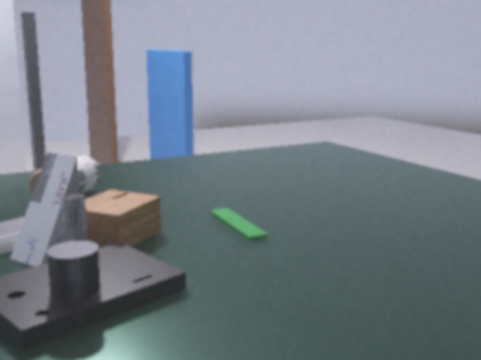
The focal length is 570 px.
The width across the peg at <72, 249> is 51 mm.
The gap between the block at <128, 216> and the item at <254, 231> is 97 mm.
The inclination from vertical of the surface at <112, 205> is 90 degrees.
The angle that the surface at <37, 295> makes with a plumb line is 90 degrees.
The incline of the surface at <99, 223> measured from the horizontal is 89 degrees.
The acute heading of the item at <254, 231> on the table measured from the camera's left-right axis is 64 degrees.
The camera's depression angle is 14 degrees.
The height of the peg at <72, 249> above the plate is 45 mm.
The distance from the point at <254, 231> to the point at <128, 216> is 180 mm.
